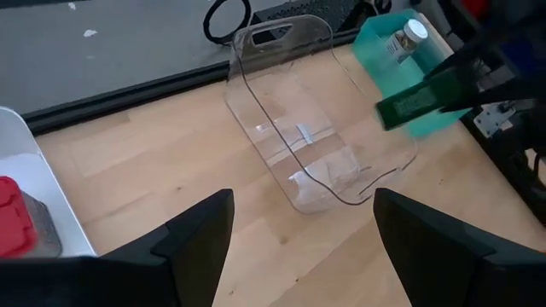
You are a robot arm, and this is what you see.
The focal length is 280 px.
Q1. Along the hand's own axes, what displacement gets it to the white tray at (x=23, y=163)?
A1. left 278 mm, down 51 mm, forward 173 mm

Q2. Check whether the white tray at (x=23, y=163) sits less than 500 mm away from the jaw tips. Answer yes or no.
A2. yes

